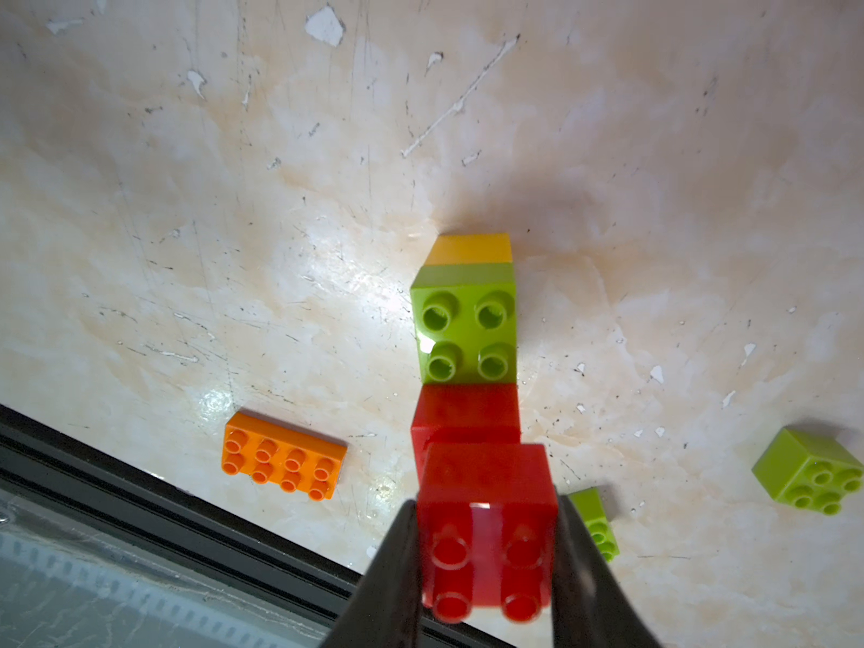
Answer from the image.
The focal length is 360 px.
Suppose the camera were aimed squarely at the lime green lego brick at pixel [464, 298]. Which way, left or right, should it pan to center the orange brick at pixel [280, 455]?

left

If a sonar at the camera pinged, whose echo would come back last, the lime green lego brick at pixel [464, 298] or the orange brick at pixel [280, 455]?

the orange brick

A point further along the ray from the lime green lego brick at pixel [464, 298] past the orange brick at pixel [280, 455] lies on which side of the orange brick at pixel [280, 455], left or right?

left

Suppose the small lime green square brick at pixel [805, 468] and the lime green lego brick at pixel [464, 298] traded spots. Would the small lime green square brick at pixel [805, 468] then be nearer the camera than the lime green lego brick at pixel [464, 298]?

yes

